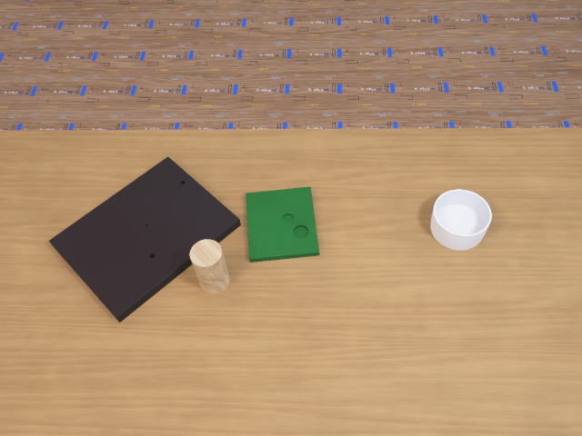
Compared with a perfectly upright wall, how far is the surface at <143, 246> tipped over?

90 deg

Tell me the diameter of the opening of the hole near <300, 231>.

2.3cm

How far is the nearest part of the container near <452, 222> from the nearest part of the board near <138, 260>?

27.5cm

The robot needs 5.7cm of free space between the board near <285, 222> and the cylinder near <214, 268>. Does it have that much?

no

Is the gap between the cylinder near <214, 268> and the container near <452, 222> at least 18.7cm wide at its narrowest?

yes

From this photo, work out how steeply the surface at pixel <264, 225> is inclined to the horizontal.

0 deg

